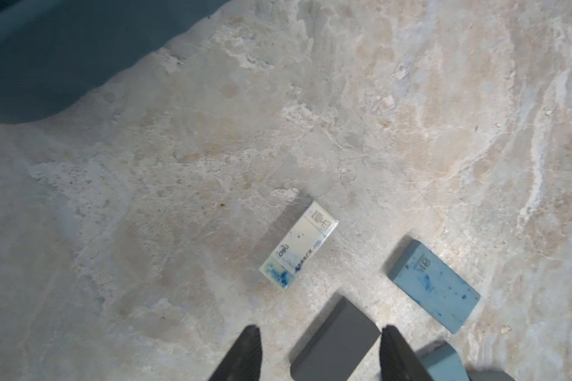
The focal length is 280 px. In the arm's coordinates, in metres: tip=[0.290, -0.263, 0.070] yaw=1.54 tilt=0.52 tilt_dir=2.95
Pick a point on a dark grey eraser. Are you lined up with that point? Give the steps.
Dark grey eraser: at (335, 350)
Spot straight below the gripper: (313, 280)
Gap right in the picture ≈ 0.011 m
Gap up in the picture ≈ -0.031 m
Picture right, in the arm's axes = (cos(yaw), sin(yaw)) = (cos(1.54), sin(1.54)) = (0.031, 1.000)
Picture up, in the arm's axes = (-sin(yaw), cos(yaw)) = (-1.000, 0.031)
Move = gap right × picture right + gap up × picture up = 0.011 × (0.031, 1.000) + (-0.031) × (-1.000, 0.031) = (0.031, 0.010) m
Goal = tip + move = (0.290, -0.263) + (0.031, 0.010) = (0.321, -0.253) m
Length of the move = √(0.031² + 0.010²) = 0.033 m
Lined up (within 0.02 m)? 0.033 ≥ 0.02, so no
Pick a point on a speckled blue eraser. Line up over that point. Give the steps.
Speckled blue eraser: at (434, 285)
Spot straight below the gripper: (313, 280)
Gap right in the picture ≈ 0.064 m
Gap up in the picture ≈ -0.001 m
Picture right, in the arm's axes = (cos(yaw), sin(yaw)) = (cos(1.54), sin(1.54)) = (0.031, 1.000)
Picture up, in the arm's axes = (-sin(yaw), cos(yaw)) = (-1.000, 0.031)
Move = gap right × picture right + gap up × picture up = 0.064 × (0.031, 1.000) + (-0.001) × (-1.000, 0.031) = (0.003, 0.064) m
Goal = tip + move = (0.290, -0.263) + (0.003, 0.064) = (0.293, -0.199) m
Length of the move = √(0.003² + 0.064²) = 0.064 m
Lined up before the move (within 0.02 m)? 0.064 ≥ 0.02, so no
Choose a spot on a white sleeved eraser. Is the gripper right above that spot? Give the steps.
White sleeved eraser: at (298, 245)
Spot straight below the gripper: (313, 280)
Gap right in the picture ≈ -0.008 m
Gap up in the picture ≈ 0.021 m
Picture right, in the arm's axes = (cos(yaw), sin(yaw)) = (cos(1.54), sin(1.54)) = (0.031, 1.000)
Picture up, in the arm's axes = (-sin(yaw), cos(yaw)) = (-1.000, 0.031)
Move = gap right × picture right + gap up × picture up = -0.008 × (0.031, 1.000) + 0.021 × (-1.000, 0.031) = (-0.021, -0.007) m
Goal = tip + move = (0.290, -0.263) + (-0.021, -0.007) = (0.269, -0.270) m
Length of the move = √((-0.021)² + (-0.007)²) = 0.022 m
Lined up (within 0.02 m)? 0.022 ≥ 0.02, so no
